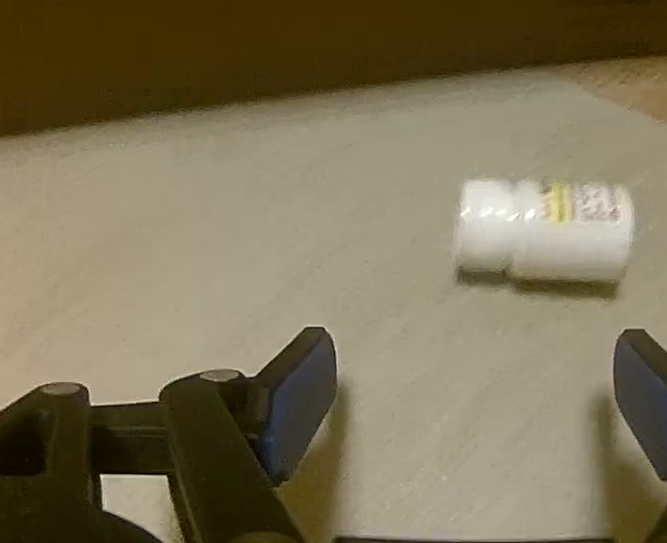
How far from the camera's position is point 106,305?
205 millimetres

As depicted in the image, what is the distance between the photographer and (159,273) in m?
0.210

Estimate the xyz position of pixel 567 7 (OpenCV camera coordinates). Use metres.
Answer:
(0.074, -0.085, 0.215)

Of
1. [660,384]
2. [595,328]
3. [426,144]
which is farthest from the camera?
[426,144]

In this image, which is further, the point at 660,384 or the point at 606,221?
the point at 606,221

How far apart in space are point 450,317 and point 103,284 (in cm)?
10.1

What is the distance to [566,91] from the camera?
23.8 cm

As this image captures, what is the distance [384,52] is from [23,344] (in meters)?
0.143

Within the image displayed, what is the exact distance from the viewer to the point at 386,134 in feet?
0.757

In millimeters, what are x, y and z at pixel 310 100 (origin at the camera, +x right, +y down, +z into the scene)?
(-8, -56, 237)

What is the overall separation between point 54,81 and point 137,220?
5.1cm

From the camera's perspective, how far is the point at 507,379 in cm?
19.4

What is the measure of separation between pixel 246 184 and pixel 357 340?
6.0 centimetres

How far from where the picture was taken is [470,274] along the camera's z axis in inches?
8.18

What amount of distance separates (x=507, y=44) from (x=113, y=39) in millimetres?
128

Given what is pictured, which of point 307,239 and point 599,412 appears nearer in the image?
point 599,412

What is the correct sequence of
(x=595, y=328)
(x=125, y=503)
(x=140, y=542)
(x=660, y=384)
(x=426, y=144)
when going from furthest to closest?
(x=426, y=144), (x=595, y=328), (x=125, y=503), (x=660, y=384), (x=140, y=542)

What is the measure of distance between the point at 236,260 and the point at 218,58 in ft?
0.203

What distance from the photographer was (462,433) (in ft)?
0.614

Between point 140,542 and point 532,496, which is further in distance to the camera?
point 532,496

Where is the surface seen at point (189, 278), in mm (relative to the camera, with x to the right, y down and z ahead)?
(-42, 3, 209)

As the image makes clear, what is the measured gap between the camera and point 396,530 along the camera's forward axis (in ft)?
0.578

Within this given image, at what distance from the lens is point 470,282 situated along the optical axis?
20.7cm
